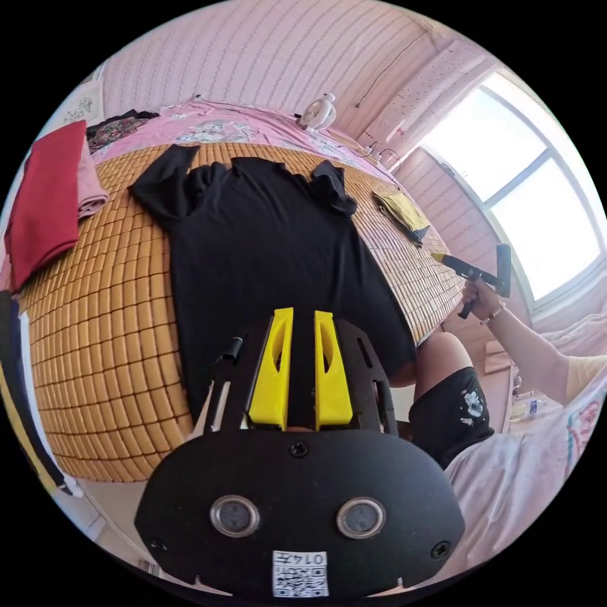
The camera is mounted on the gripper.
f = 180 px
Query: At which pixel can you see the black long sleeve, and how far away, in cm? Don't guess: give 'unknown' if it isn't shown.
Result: [265, 241], 34.0 centimeters
